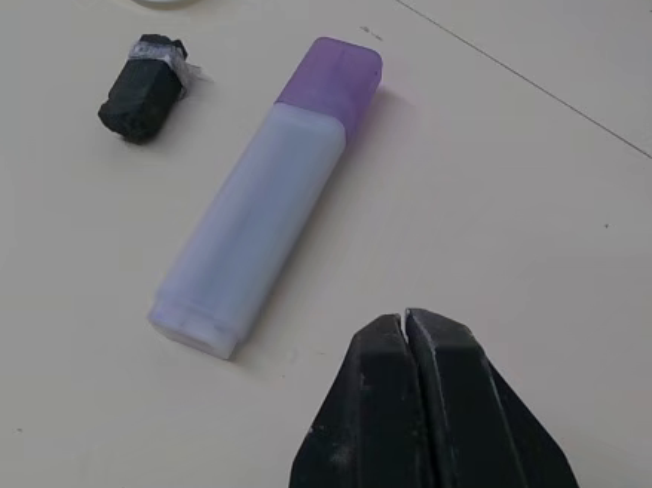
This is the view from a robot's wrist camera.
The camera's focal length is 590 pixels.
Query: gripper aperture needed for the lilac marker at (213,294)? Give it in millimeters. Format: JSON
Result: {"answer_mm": 26}
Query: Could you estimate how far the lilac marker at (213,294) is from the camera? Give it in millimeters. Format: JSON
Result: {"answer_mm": 155}
